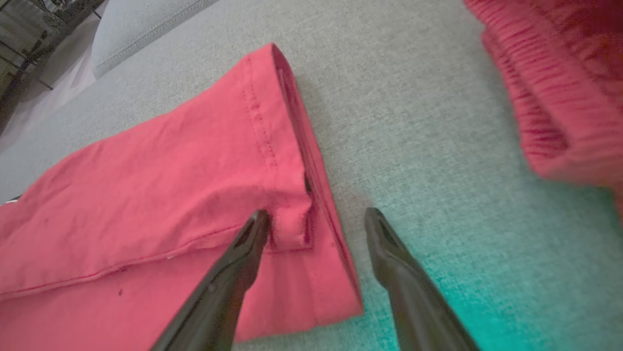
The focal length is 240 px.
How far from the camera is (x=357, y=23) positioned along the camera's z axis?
0.138 m

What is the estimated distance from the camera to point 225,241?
0.110m

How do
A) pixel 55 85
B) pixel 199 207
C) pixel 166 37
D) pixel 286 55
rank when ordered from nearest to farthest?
pixel 199 207 < pixel 286 55 < pixel 166 37 < pixel 55 85

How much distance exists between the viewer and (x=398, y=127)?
106mm

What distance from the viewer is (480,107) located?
0.098 m

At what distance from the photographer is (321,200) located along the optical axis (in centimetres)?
10.3

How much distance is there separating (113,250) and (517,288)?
17.7cm

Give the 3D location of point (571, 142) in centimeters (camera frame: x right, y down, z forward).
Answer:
(7.0, -1.4, 6.1)

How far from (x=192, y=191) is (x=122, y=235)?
0.045 meters

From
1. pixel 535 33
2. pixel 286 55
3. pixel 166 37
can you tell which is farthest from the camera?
pixel 166 37

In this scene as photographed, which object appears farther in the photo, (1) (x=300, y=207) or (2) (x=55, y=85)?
(2) (x=55, y=85)

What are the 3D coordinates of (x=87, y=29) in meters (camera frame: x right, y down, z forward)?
(-1.784, -1.316, 1.794)

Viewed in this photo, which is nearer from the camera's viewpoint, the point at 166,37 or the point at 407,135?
the point at 407,135

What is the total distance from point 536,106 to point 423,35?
70 millimetres

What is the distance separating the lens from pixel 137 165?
0.137 m

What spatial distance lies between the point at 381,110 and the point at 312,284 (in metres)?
0.084

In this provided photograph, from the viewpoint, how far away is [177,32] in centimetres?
23.1

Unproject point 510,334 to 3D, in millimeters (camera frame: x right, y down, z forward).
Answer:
(64, 45, 75)

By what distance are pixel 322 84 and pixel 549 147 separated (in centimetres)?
10.0

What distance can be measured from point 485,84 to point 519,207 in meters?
0.055

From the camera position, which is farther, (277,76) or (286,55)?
(286,55)

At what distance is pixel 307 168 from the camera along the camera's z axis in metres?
0.104

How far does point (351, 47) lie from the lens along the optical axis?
0.132m
